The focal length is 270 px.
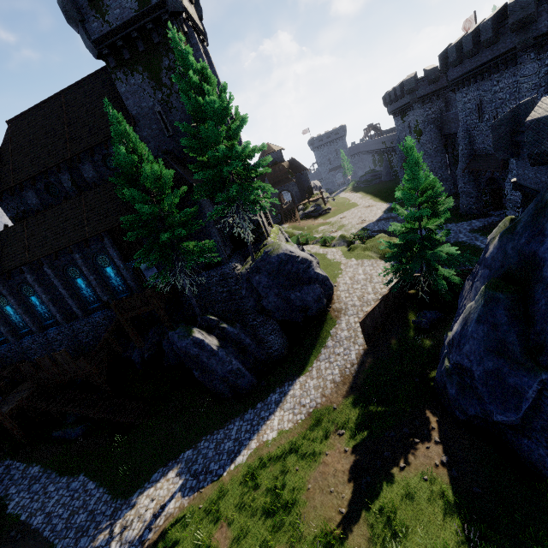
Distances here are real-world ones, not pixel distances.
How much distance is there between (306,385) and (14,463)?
21.1m

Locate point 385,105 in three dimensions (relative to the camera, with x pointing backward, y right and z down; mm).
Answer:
(-47156, 19231, -28957)

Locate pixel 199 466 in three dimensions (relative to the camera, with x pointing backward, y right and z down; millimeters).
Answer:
(-15742, -4305, 11044)

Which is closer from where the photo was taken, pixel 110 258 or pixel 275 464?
pixel 275 464

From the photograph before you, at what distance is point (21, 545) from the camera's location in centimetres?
1475

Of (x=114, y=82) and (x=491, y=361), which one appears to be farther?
(x=114, y=82)

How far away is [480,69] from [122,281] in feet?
119

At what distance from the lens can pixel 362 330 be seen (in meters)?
17.3

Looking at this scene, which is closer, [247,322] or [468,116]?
[247,322]

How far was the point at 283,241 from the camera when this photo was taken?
27938 millimetres

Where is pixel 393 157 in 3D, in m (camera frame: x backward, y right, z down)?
(-62.88, 27.41, -26.82)

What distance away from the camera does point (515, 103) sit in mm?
22562

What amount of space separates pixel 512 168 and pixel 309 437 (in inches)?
1093

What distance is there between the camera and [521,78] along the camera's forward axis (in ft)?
69.7

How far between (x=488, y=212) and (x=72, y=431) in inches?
1738

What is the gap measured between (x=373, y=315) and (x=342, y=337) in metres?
2.72

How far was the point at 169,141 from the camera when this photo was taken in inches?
829

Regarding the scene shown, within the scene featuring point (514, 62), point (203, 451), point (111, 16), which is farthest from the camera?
point (514, 62)

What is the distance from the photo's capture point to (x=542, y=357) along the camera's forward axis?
973 centimetres

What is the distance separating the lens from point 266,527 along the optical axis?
1177cm

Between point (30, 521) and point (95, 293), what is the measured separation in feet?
48.0

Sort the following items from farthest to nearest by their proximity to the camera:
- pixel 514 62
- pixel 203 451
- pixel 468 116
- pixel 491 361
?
1. pixel 468 116
2. pixel 514 62
3. pixel 203 451
4. pixel 491 361

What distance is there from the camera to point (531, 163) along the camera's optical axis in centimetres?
1079
